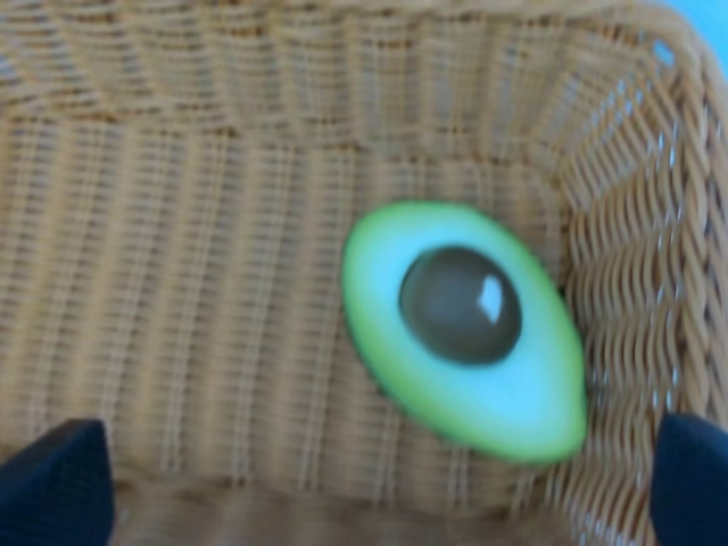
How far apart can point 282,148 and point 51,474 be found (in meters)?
0.178

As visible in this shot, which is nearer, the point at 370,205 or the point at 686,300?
the point at 686,300

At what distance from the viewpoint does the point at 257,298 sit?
243mm

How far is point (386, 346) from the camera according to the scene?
202 mm

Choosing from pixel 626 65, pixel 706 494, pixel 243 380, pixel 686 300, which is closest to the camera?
pixel 706 494

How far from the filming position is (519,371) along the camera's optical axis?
197mm

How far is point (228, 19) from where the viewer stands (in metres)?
0.216

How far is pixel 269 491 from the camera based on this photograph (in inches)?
8.99

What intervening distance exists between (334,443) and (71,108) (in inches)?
6.20

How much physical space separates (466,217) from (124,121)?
0.447 ft

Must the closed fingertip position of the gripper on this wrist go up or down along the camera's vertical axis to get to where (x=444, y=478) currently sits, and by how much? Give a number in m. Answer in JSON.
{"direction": "down", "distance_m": 0.036}

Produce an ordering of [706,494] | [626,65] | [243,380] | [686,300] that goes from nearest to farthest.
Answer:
[706,494], [686,300], [626,65], [243,380]

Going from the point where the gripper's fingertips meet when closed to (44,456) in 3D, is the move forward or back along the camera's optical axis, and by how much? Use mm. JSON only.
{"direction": "back", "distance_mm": 23}

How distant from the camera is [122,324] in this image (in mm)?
243

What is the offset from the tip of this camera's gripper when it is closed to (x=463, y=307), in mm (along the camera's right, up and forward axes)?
(24, 22, 73)

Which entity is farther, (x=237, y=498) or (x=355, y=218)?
(x=355, y=218)

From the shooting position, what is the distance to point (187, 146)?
0.257 m

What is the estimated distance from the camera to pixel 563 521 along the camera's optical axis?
0.215m

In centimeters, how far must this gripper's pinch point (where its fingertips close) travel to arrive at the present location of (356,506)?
11.5

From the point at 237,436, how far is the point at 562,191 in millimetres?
143

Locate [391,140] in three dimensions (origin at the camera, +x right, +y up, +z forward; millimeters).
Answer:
(11, 50, 249)

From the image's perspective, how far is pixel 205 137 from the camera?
0.843ft

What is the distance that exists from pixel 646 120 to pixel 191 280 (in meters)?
0.160

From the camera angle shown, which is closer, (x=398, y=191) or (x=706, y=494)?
(x=706, y=494)

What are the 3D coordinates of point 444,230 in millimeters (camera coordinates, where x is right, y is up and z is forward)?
(25, 14, 209)

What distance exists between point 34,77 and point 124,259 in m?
0.073

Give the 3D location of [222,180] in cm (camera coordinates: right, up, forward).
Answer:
(-5.2, 3.6, 25.3)
